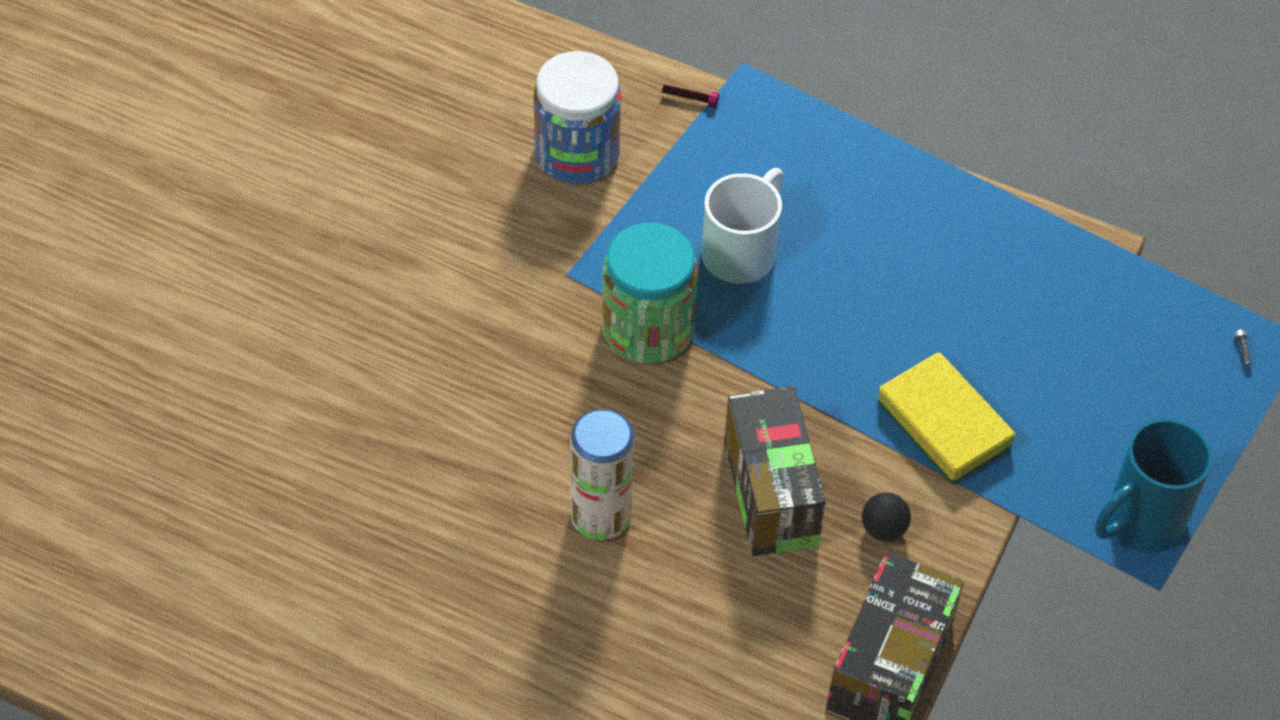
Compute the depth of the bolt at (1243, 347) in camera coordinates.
7.4 feet.
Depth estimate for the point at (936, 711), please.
10.1 feet.
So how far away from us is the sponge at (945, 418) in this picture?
7.1 feet.
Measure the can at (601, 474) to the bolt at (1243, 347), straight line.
2.1 feet.
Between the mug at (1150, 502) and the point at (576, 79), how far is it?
2.2 feet.
